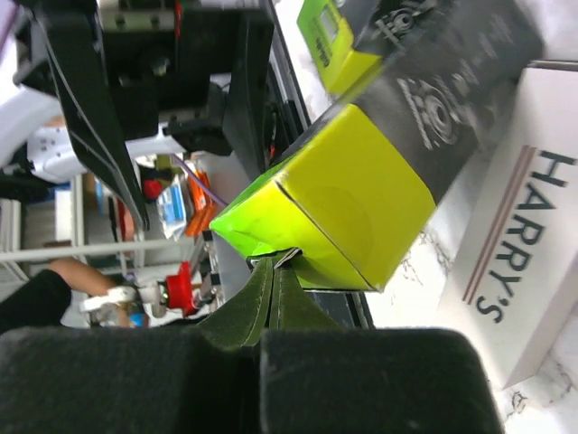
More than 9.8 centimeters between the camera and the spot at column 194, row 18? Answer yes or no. yes
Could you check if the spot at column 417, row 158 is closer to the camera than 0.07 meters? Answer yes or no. no
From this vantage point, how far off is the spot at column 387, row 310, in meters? It's 0.330 meters away.
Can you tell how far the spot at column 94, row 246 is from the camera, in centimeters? I'd say 190.1 centimeters.
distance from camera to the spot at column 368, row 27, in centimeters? Around 24.2 centimeters.
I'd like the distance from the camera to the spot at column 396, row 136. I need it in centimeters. The camera is 13.7 centimeters from the spot at column 396, row 136.
